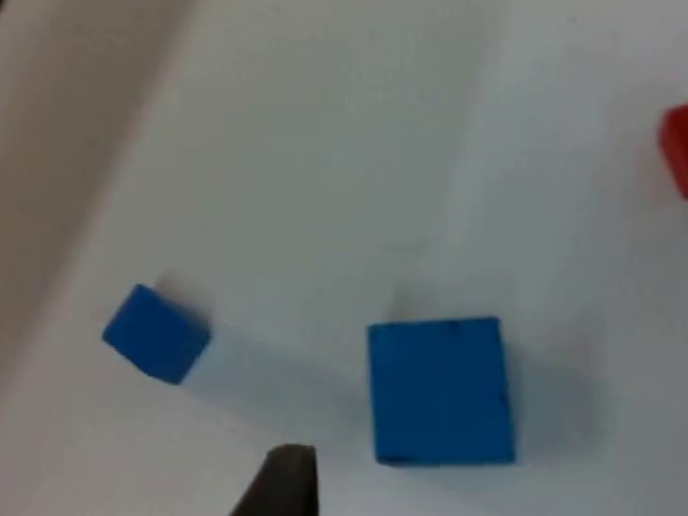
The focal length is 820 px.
Judging by eye, the big blue cube at (442, 390) is 29.1 centimetres from the camera.
Judging by eye, the spot at (348, 247) is 36.6 centimetres from the camera.
Judging by eye, the spot at (144, 337) is 34.0 centimetres from the camera.
Judging by eye, the spot at (470, 402) is 28.8 centimetres from the camera.
Judging by eye, the spot at (622, 4) is 37.6 centimetres from the camera.
Judging by eye, the spot at (80, 216) is 39.4 centimetres from the camera.
